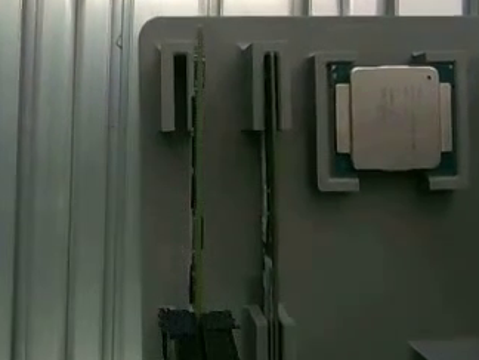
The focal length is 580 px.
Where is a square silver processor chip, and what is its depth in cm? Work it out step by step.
Location: (395, 100)
Edges: (396, 67), (396, 169)
Size in the image = 169 - 67 = 102 px
Actual size ≈ 4.2 cm
Depth = focal length × actual size / size in the image = 580 × 4.2 / 102 = 23.9 cm
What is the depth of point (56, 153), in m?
0.26
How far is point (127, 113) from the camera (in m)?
0.26
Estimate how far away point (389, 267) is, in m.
0.25
